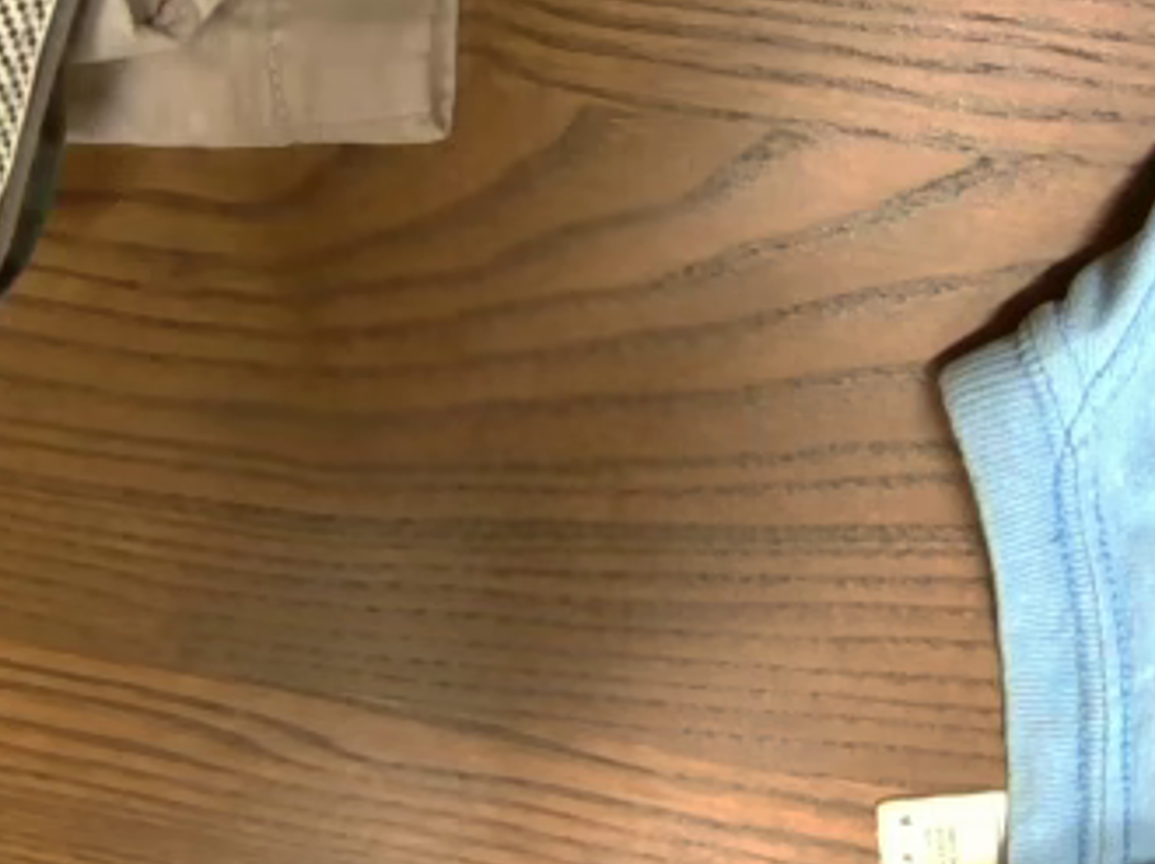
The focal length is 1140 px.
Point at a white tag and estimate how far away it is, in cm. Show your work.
Pixel: (936, 834)
Opposite edges: (879, 854), (1002, 846)
Size in the image = √((1002 − 879)² + (854 − 846)²) = 123 px
Physical size ≈ 2.4 cm
Depth = focal length × physical size ÷ size in the image = 1140 × 2.4 ÷ 123 = 22.2 cm
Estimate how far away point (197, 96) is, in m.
0.183
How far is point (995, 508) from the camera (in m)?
0.201
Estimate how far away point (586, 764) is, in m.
0.235
